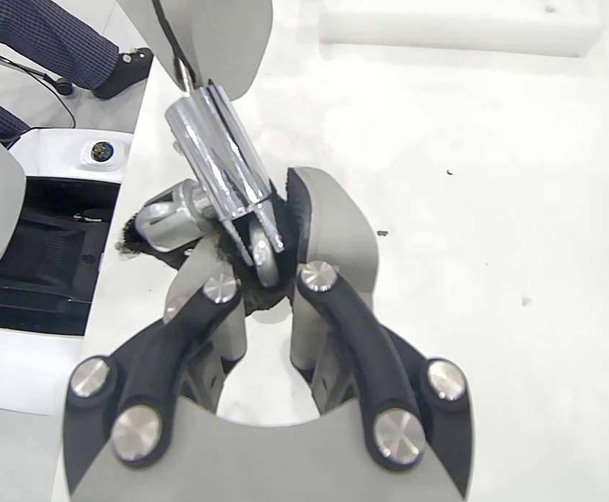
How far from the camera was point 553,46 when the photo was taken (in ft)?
1.167

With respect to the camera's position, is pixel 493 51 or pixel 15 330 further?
pixel 15 330

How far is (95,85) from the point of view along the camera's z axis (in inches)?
41.12

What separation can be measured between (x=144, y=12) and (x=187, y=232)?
71 mm

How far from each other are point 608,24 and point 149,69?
124.0 centimetres

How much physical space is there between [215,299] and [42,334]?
2.307ft

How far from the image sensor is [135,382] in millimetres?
69

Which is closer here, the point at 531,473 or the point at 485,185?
the point at 531,473

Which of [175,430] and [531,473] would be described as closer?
[175,430]

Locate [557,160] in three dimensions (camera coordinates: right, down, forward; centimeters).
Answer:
(25.3, -8.9, 34.4)

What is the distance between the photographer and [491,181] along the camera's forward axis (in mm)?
346

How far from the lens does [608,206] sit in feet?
1.091

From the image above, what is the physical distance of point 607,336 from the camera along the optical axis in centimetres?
31.2

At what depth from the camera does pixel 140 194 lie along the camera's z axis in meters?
0.374

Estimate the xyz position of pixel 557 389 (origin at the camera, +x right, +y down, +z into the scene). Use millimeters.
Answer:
(208, 115, 308)

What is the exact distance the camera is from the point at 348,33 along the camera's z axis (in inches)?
14.79

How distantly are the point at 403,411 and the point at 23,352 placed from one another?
77.3 cm

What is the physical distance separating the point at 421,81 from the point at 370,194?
0.150 metres

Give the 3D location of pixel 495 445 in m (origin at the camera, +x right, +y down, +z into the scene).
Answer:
(0.152, 0.157, 0.304)

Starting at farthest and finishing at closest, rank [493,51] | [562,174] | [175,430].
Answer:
[493,51] > [562,174] > [175,430]

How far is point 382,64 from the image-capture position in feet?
1.249

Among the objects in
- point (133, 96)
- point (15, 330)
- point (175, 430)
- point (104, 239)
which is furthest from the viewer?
point (133, 96)

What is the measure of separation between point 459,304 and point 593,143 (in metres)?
0.223
